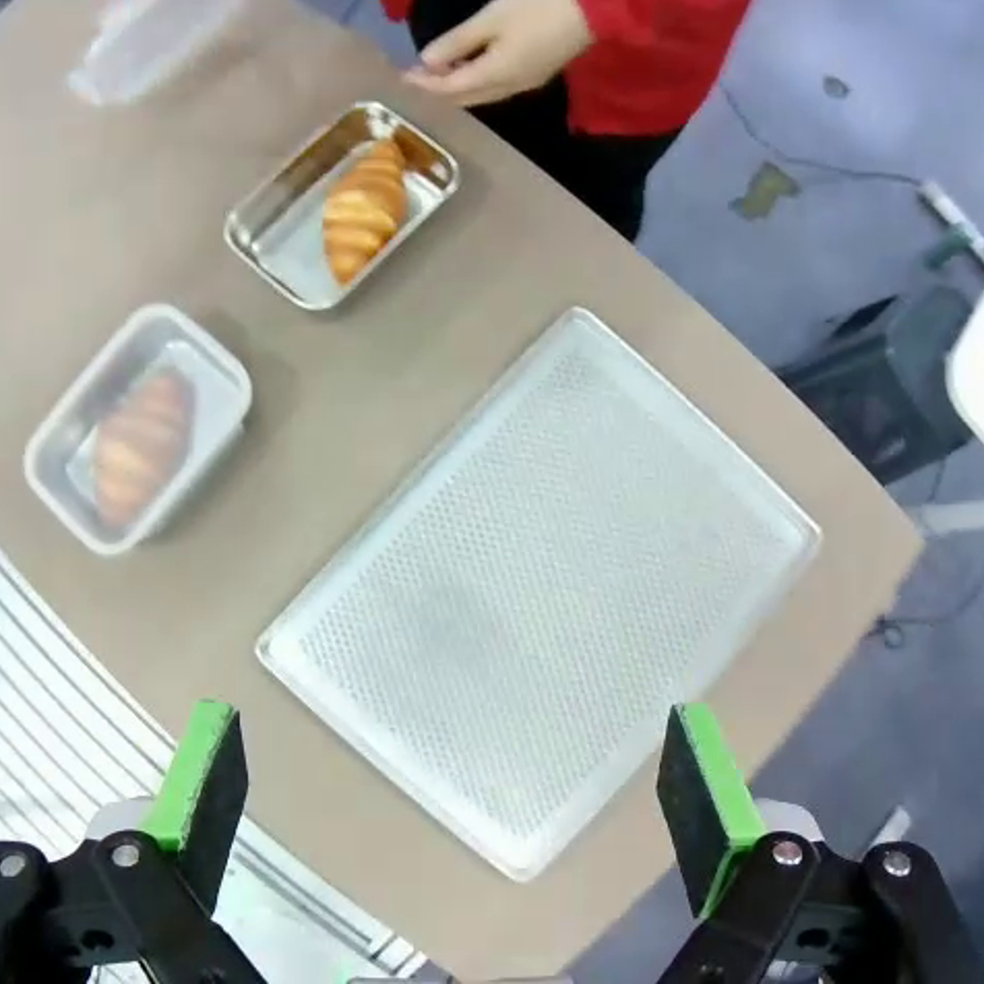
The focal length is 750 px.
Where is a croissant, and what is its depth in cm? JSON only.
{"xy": [362, 199], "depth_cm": 59.3}
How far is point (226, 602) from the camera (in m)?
0.609
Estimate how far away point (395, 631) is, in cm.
60.9
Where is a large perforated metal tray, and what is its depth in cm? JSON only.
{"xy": [538, 581], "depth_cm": 61.6}
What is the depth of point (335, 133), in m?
0.604
